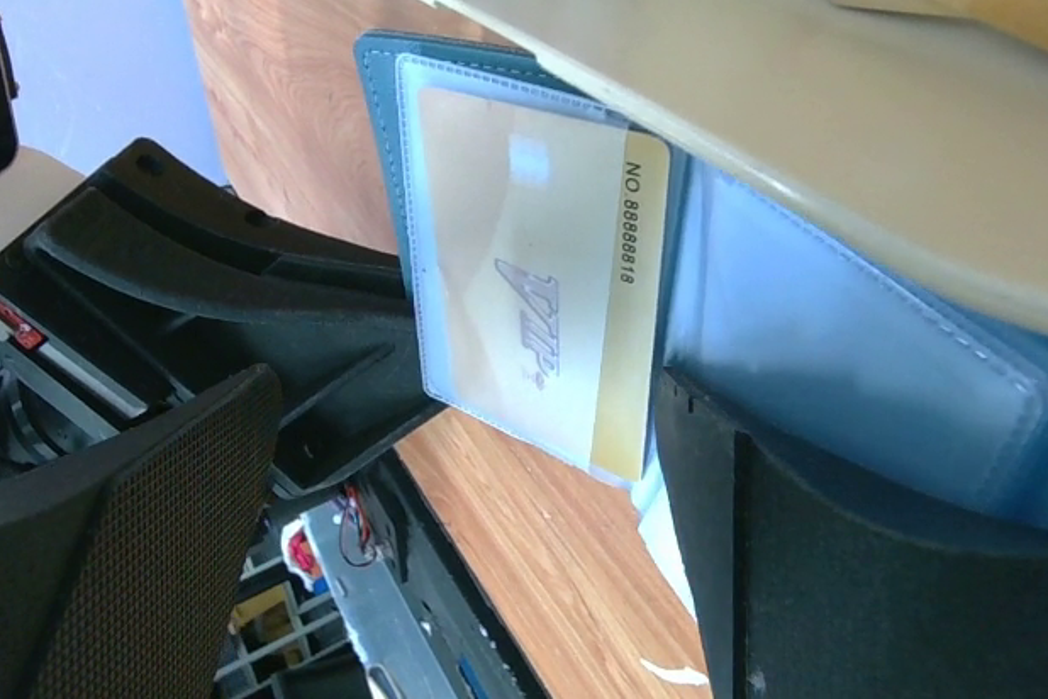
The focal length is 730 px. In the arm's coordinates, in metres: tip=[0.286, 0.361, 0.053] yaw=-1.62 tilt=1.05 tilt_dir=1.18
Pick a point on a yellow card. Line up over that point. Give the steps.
Yellow card: pixel (538, 185)
Where the gripper would land: (595, 335)
Offset right in the picture ≈ -0.002 m
Offset up in the picture ≈ 0.039 m
Picture right, in the arm's axes = (cos(yaw), sin(yaw)) = (cos(-1.62), sin(-1.62)) = (-0.049, -0.999)
Picture up, in the arm's axes = (-sin(yaw), cos(yaw)) = (0.999, -0.049)
Move = offset right * picture right + offset up * picture up = -0.002 * (-0.049, -0.999) + 0.039 * (0.999, -0.049) = (0.039, 0.000) m
New position = tip + move = (0.286, 0.361) + (0.039, 0.000) = (0.325, 0.361) m
Length of the move = sqrt(0.039^2 + 0.000^2) = 0.039 m
Already lined up (within 0.02 m)? 0.039 >= 0.02, so no
